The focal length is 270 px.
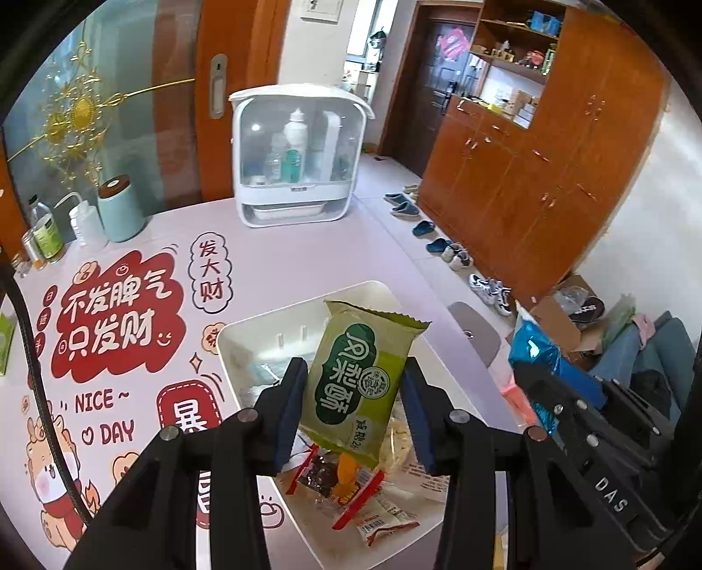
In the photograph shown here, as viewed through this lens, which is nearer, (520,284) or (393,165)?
(520,284)

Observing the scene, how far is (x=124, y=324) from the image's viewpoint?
34.7 cm

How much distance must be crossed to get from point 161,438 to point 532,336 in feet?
0.608

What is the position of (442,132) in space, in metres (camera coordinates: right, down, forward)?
(0.718, -1.264, 1.704)

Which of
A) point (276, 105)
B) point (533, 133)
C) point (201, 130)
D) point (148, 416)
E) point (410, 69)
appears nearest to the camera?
point (148, 416)

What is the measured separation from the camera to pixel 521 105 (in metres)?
1.132

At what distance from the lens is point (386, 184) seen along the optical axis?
7.925 ft

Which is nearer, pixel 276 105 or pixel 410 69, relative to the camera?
pixel 276 105

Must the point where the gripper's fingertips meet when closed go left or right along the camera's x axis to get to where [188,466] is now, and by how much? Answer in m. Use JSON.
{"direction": "left", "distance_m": 0.049}

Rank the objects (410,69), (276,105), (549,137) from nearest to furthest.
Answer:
1. (276,105)
2. (549,137)
3. (410,69)

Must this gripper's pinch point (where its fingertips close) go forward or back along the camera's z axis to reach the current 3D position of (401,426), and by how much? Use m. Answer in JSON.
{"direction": "forward", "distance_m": 0.164}

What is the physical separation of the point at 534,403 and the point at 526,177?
168.5 cm

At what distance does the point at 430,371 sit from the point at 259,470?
314 mm

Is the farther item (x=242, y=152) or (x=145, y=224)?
(x=145, y=224)

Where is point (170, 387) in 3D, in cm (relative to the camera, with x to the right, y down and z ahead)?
(-25.5, 12.9, 31.0)

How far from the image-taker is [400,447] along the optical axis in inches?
10.72

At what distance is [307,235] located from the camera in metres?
0.566

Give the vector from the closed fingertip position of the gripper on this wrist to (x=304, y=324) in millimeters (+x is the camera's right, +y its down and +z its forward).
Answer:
(-62, 3, 246)

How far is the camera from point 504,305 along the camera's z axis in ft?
5.063

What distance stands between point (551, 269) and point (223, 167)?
1.685 m

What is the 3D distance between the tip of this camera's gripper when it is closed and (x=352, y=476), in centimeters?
15.6

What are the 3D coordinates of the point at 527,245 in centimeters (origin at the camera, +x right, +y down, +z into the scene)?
(111.1, -32.3, 139.1)

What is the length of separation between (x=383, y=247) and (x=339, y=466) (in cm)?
46.0

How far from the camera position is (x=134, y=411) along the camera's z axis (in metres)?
0.269

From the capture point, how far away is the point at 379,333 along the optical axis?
0.113 m

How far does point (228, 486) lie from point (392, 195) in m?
2.399

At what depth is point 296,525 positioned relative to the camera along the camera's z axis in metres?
0.178
